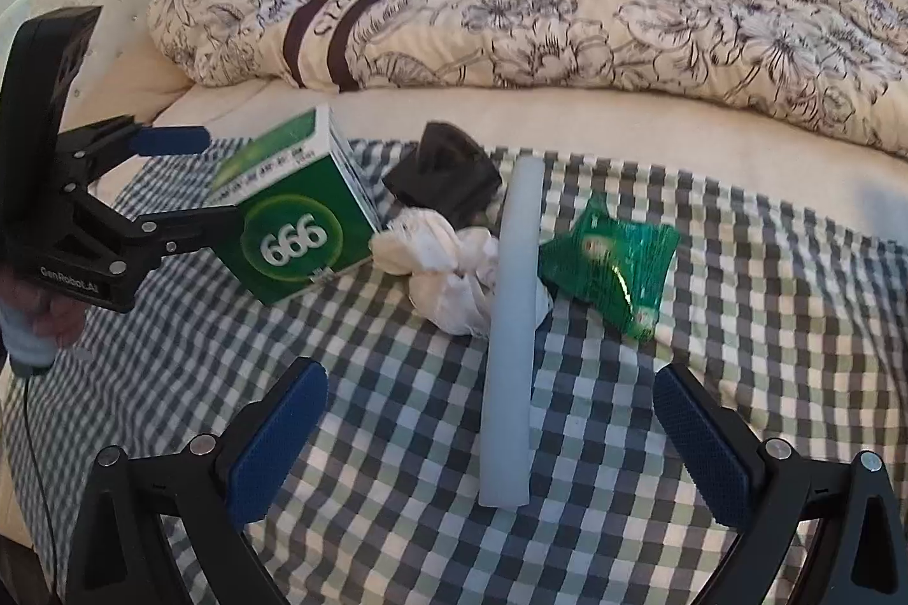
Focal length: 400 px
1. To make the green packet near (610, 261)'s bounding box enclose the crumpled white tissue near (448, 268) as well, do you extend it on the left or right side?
left
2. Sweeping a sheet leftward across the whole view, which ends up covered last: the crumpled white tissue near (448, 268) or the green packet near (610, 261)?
the crumpled white tissue
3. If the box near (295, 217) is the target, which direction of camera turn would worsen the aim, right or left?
right
